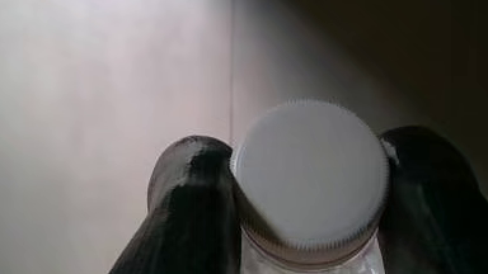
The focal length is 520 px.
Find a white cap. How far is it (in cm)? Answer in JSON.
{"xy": [308, 165], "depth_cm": 8.7}
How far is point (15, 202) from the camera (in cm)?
77.7
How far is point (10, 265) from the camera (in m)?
0.781
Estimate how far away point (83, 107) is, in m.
0.742
